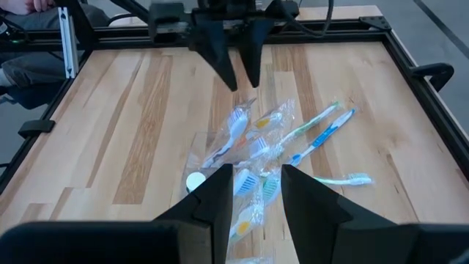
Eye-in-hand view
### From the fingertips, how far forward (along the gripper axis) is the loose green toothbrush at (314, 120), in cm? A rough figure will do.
I'd say 31 cm.

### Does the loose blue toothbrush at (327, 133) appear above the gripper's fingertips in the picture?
Yes.

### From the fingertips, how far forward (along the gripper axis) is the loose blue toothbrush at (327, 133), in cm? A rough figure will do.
I'd say 28 cm.

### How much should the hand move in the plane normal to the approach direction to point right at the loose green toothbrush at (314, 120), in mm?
It's 132 mm to the right and 75 mm down.

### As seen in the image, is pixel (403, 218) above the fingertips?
No.

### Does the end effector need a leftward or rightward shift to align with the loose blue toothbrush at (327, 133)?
Should be right.

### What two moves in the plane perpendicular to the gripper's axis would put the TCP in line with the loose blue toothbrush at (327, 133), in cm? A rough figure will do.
The in-plane displacement from the gripper axis to the loose blue toothbrush at (327, 133) amounts to 15 cm to the right and 9 cm down.

